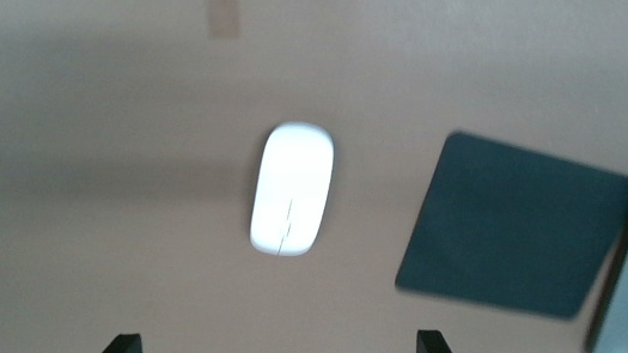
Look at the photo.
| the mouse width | 6.0 cm |
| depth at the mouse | 38.6 cm |
